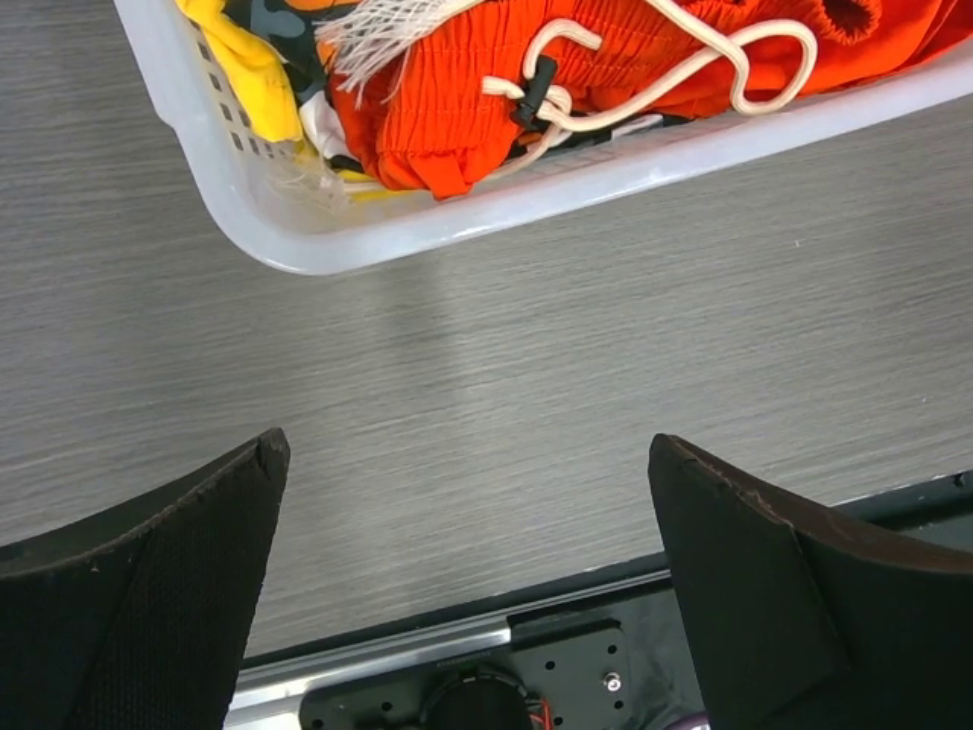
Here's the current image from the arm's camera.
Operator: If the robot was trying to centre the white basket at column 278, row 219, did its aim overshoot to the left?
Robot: No.
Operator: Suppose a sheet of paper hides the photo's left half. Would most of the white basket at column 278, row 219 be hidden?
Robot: Yes.
